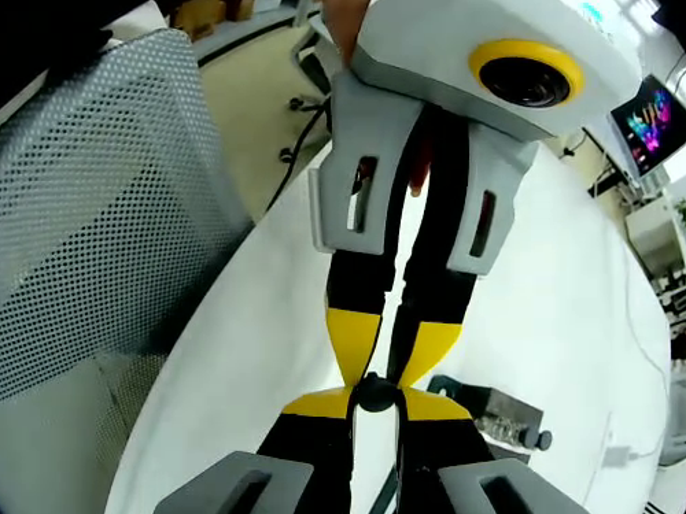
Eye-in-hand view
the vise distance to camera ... 17.4 centimeters
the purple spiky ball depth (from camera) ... not in view
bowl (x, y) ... bowl not visible
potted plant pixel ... not in this picture
